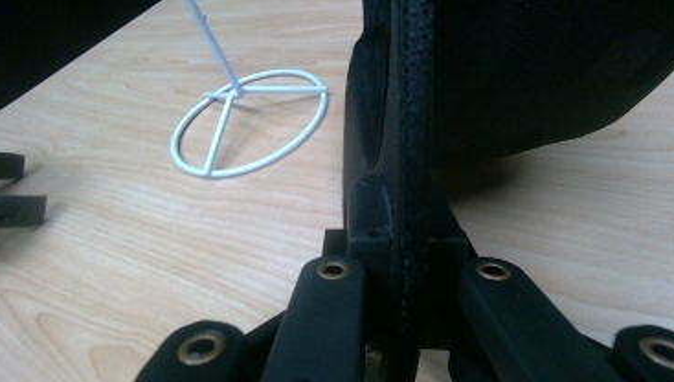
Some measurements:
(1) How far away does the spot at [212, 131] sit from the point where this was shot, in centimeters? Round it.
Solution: 34 centimeters.
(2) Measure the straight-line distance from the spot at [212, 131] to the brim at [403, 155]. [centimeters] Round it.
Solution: 30 centimeters.
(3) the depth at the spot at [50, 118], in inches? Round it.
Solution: 18 inches.
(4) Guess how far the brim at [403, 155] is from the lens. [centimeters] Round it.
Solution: 7 centimeters.
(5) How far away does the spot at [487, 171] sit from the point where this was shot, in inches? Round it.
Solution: 9 inches.
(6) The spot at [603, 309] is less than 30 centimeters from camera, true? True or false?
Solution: True.
